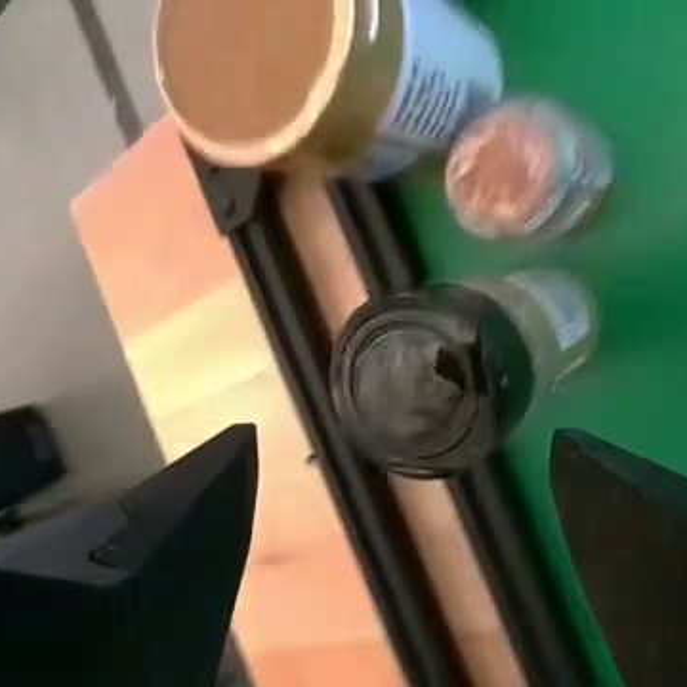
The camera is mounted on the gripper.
Q: Compute the distance along the gripper's forward axis from the finger tips to the yellow-lidded jar. [m] Answer in a sentence.
A: I'd say 0.046 m.
Q: Which way to the yellow-lidded jar from the tool tip, left or right? Tell me briefly.
A: Left.
